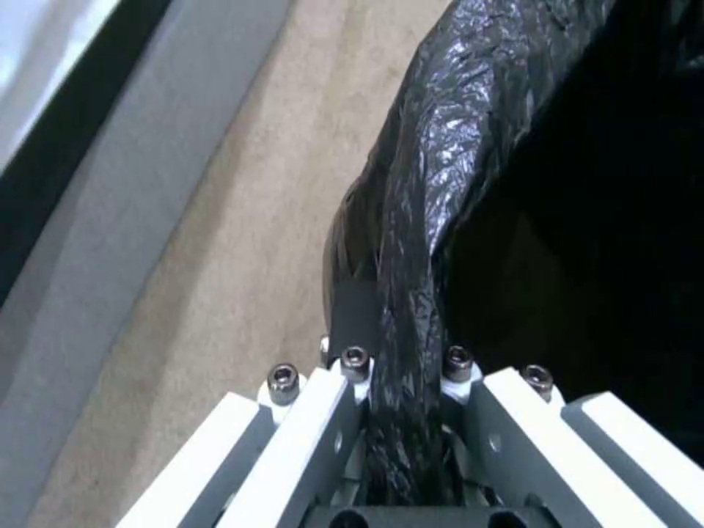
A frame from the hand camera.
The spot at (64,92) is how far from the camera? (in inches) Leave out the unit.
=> 11.9
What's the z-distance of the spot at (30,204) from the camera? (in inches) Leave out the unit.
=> 12.1
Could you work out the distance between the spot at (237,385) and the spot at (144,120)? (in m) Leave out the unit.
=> 0.274
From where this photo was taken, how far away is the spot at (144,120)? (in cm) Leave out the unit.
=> 44.4
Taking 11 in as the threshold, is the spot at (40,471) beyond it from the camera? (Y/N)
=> Y.
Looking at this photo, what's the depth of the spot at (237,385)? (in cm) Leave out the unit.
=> 45.8
